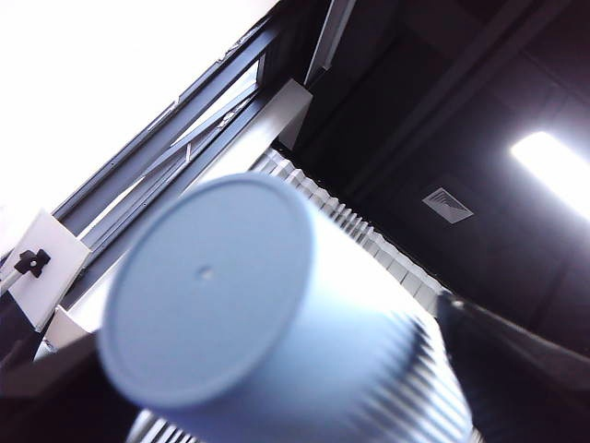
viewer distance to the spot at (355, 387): 8.0 cm
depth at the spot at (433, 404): 9.3 cm
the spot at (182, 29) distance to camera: 128.3 cm
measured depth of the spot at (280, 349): 7.0 cm
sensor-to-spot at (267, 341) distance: 7.0 cm
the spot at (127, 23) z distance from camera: 105.7 cm
